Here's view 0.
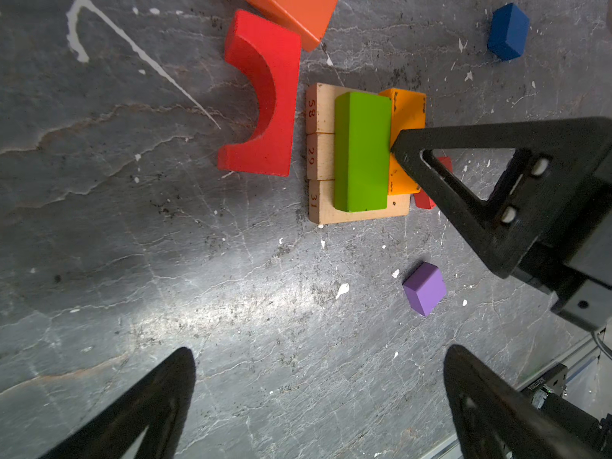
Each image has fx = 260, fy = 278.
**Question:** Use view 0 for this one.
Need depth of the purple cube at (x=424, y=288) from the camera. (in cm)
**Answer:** 20.5 cm

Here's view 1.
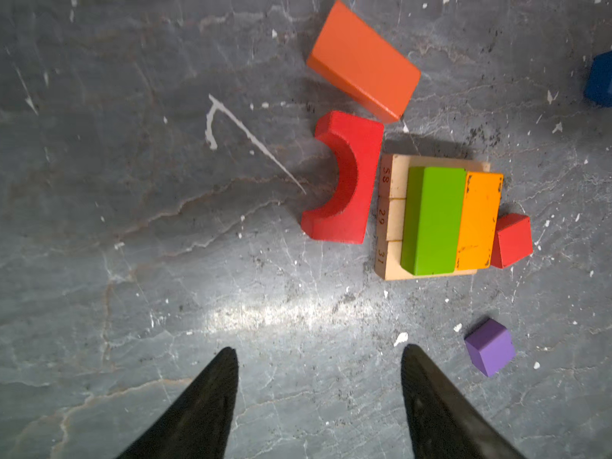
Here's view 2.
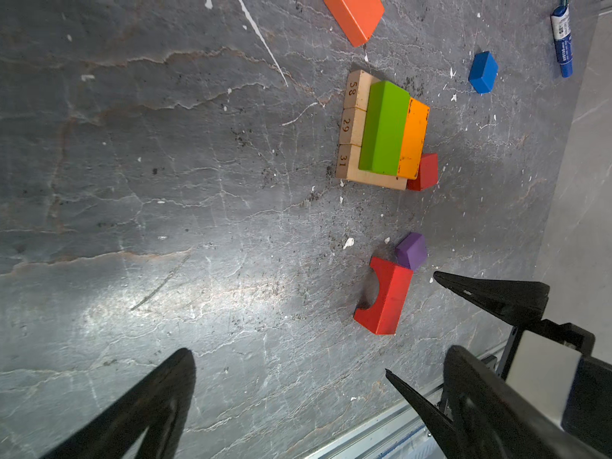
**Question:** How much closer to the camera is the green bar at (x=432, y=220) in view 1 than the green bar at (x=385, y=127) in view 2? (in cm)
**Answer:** 3.6 cm

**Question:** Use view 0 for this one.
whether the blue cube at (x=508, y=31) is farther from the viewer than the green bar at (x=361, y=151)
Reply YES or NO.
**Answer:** YES

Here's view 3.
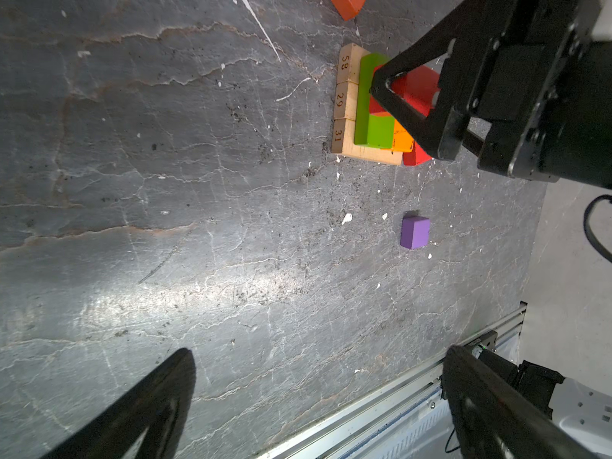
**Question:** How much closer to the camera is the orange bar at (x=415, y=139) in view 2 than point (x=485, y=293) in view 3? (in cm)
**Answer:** 25.9 cm

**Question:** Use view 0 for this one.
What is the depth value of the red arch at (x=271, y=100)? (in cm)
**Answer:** 11.8 cm

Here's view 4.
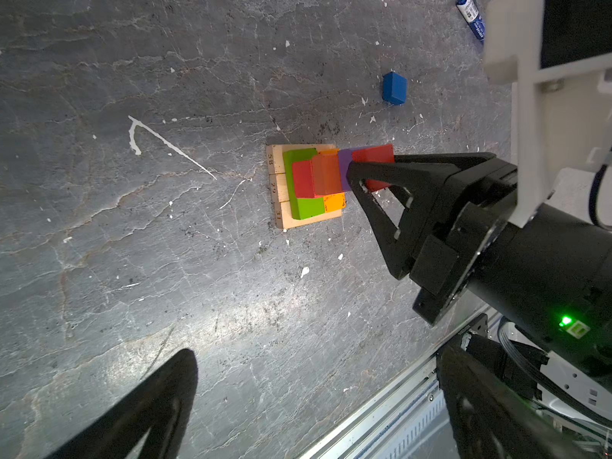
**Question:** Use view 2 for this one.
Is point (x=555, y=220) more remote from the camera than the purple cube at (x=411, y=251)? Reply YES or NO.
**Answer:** YES

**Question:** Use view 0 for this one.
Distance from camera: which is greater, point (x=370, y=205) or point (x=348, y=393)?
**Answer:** Point (x=348, y=393)

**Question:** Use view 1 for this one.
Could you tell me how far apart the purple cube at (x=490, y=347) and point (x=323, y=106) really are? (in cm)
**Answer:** 21.0 cm

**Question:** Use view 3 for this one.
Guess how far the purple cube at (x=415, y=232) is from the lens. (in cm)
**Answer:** 27.1 cm

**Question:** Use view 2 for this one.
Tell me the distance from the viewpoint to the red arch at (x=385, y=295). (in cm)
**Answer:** 22.7 cm

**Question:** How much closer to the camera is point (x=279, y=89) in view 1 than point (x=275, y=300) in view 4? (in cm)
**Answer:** 12.6 cm

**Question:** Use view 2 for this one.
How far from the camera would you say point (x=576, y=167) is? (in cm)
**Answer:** 55.6 cm

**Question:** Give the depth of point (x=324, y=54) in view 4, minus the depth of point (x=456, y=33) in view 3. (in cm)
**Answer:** 15.3 cm

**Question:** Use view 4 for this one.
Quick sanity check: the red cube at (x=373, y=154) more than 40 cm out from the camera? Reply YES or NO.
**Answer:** NO

